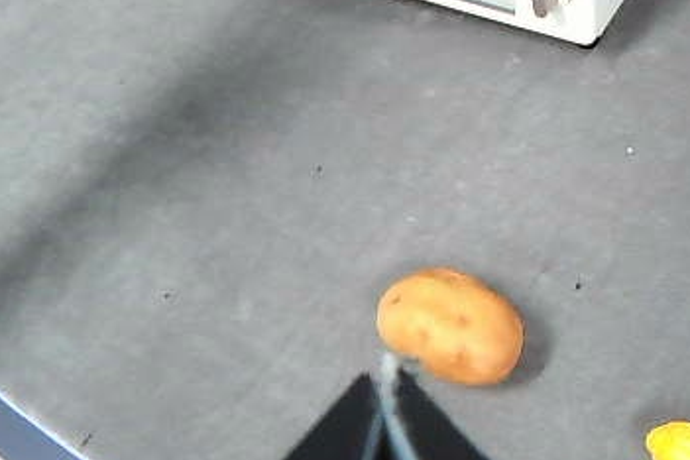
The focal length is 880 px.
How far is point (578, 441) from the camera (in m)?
0.51
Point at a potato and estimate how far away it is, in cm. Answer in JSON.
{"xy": [439, 315], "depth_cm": 50.9}
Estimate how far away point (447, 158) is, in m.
0.64
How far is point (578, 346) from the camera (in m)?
0.54
